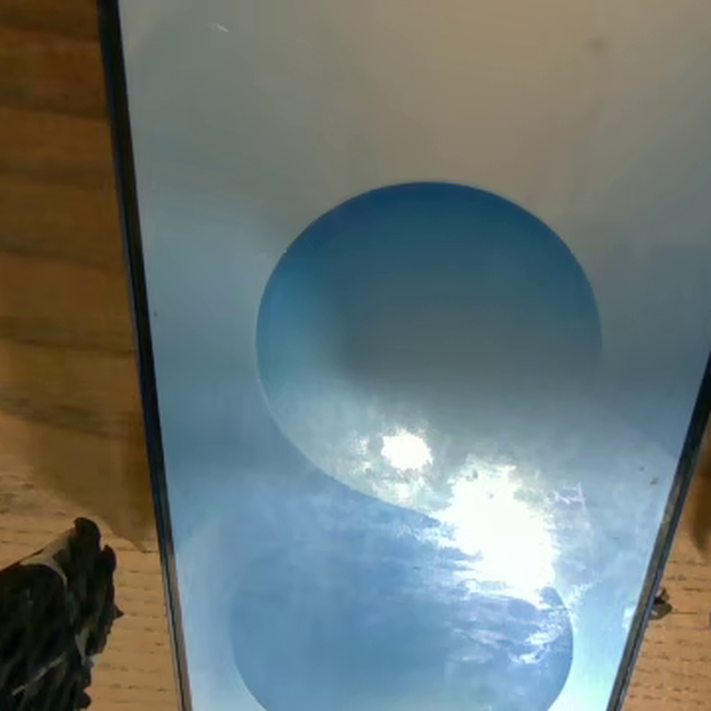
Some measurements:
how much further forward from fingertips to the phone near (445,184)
0.7 centimetres
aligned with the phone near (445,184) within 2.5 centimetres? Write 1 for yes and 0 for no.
0
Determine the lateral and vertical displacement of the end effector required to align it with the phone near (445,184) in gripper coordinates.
right 0.4 centimetres / up 5.7 centimetres
